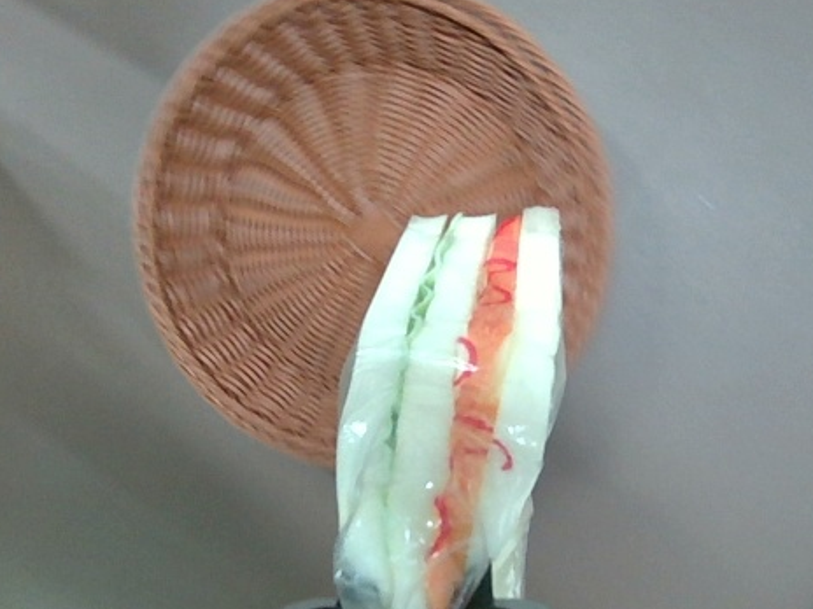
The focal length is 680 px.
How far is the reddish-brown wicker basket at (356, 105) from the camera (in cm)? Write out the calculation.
Real size ~ 28.9 cm
Edge pixels: (147, 296), (582, 110)
Apparent size = sqrt((582 - 147)**2 + (296 - 110)**2) = 473 px
Distance from the camera = focal length * real size / apparent size = 680 * 28.9 / 473 = 41.5 cm
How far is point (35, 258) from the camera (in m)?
0.490
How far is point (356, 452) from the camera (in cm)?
14.5
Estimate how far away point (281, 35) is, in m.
0.411
